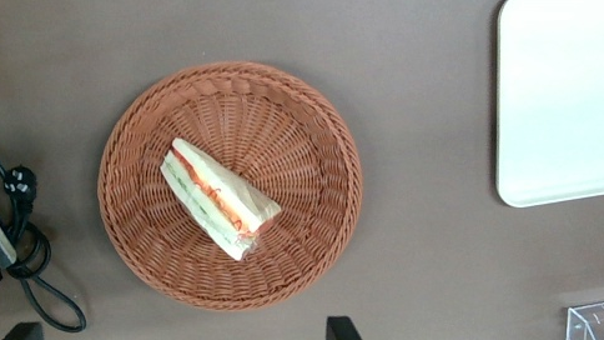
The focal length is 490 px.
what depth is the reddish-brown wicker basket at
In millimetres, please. 549
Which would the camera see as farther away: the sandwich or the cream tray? cream tray
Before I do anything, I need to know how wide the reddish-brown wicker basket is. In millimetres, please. 292
